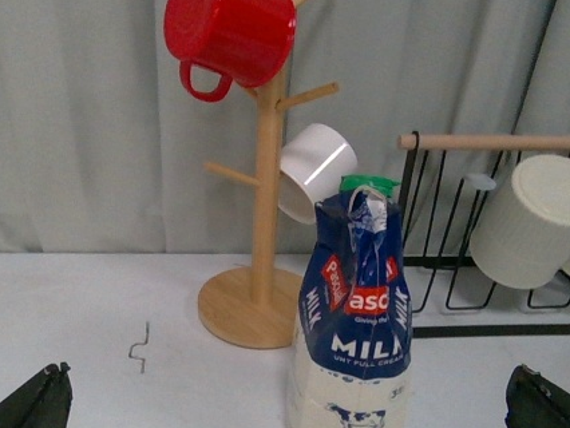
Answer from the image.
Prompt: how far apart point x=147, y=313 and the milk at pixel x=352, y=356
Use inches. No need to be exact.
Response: My estimate is 11 inches.

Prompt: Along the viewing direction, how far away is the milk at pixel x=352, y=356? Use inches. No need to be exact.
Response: Depth: 12 inches.

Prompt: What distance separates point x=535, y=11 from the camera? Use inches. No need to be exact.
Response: Roughly 21 inches.

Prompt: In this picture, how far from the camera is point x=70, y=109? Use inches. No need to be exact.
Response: It's about 20 inches away.

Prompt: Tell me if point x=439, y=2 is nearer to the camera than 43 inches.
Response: Yes.

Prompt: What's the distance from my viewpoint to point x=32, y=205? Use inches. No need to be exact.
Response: It's 22 inches away.

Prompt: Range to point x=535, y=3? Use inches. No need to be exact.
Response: Looks like 20 inches.

